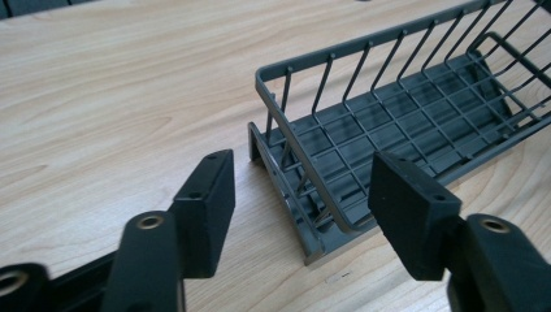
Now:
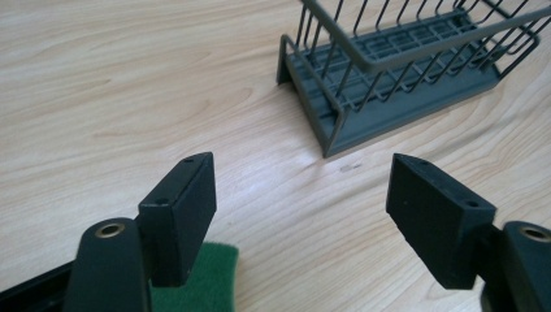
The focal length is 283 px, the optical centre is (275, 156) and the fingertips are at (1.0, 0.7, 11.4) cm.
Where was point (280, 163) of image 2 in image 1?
[251, 276]
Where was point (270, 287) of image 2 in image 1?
out of view
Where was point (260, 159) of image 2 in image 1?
[228, 271]
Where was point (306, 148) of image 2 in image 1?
[284, 252]
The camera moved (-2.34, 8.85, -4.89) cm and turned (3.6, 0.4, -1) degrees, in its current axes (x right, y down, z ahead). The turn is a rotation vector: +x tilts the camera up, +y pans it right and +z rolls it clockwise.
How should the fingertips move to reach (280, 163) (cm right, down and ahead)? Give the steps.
Match in image 1: (251, 276)
Lens distortion: small
With the camera's turn undone = (251, 276) rotated by (-3.6, -0.4, 1) degrees = (246, 297)
Disparity in y = 297 − 163 = 134 px
Pixels from centre = 297 − 156 = 141 px
Depth = (focal length × move down − pixels from centre × move ahead) / disparity = (283 × 8.85 − 141 × (-4.89)) / 134 = (2504.55 − (-689.49)) / 134 = 3194.04 / 134 = 23.8 cm
Right of the camera = (x − centre x) × depth / focal length = (280 − 275) × 23.8 / 283 = 0.4 cm
Down from the camera = (y − centre y) × depth / focal length = (163 − 156) × 23.8 / 283 = 0.6 cm
Offset = (right, down, depth) − fingertips = (0.4, 0.6, 23.8) − (1.0, 0.7, 11.4) = (-0.6, -0.1, 12.4) cm
Would closing now pinch that exact spot? no
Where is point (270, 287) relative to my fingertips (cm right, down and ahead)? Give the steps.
Match in image 1: out of view, so can't triangulate
Depth by eye ≈ 18.9 cm
Right of the camera = (x − centre x) × depth / focal length = (270 − 275) × 18.9 / 283 = -0.3 cm
Down from the camera = (y − centre y) × depth / focal length = (287 − 156) × 18.9 / 283 = 8.7 cm
Offset = (right, down, depth) − fingertips = (-0.3, 8.7, 18.9) − (1.0, 0.7, 11.4) = (-1.3, 8.0, 7.5) cm
Would closing now pinch that exact spot? no
